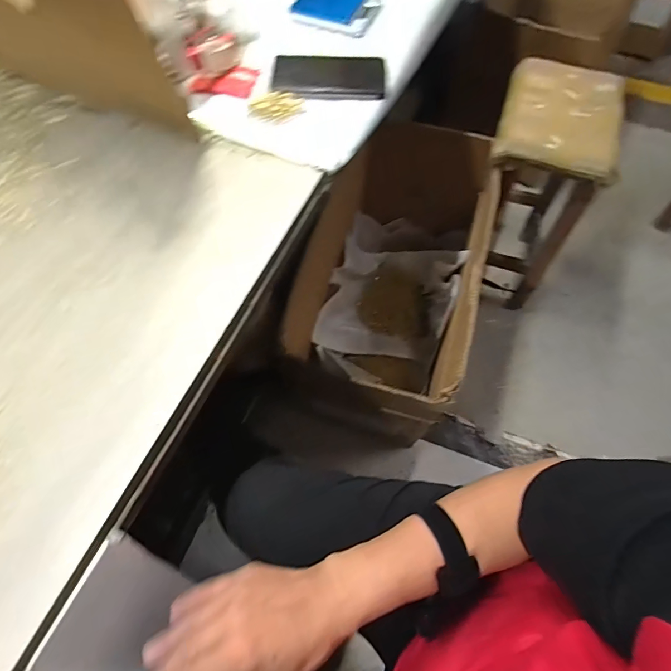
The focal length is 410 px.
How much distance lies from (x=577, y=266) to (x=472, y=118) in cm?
67.7

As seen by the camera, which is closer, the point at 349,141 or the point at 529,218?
the point at 349,141

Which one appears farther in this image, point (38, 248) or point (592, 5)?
point (592, 5)

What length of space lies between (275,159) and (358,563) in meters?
0.45

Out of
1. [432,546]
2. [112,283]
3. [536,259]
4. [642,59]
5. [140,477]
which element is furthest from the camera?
[642,59]

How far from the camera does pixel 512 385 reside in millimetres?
1216

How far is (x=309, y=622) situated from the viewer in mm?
287

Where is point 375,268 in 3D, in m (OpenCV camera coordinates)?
(0.118, -0.197, 1.190)

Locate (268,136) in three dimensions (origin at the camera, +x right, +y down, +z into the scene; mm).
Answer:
(-86, -256, 525)

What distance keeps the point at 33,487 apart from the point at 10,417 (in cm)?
7.4

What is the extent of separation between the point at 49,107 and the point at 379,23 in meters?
0.50

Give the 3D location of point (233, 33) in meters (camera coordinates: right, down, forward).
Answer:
(-0.152, -0.454, 0.610)

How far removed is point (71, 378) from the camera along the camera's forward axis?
16.08 inches

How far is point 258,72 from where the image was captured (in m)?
0.58

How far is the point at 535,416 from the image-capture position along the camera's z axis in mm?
1187

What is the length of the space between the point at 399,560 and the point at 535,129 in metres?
0.87

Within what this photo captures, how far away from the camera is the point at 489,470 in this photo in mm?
1075

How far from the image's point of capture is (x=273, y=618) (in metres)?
0.28

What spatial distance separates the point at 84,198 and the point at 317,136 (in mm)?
294

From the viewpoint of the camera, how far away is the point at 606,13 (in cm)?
125.7

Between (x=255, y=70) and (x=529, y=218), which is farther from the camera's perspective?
(x=529, y=218)

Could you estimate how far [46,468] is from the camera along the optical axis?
377 mm

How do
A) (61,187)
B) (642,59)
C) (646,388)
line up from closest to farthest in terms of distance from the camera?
(61,187)
(646,388)
(642,59)
